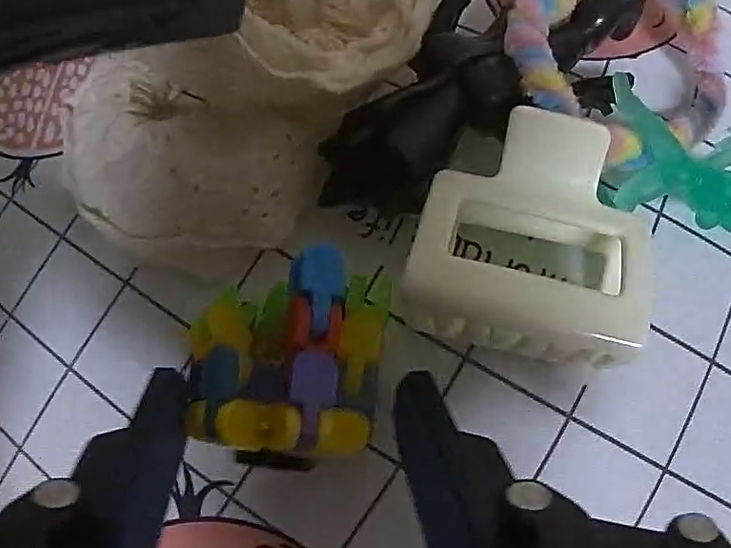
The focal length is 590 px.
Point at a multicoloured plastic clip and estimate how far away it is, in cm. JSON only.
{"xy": [291, 369], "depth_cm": 10.6}
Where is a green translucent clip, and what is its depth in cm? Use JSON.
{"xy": [715, 159], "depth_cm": 11.6}
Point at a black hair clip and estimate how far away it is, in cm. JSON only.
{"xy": [429, 121], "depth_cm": 12.3}
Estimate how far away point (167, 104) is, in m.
0.144
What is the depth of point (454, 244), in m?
0.114
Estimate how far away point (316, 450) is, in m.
0.103
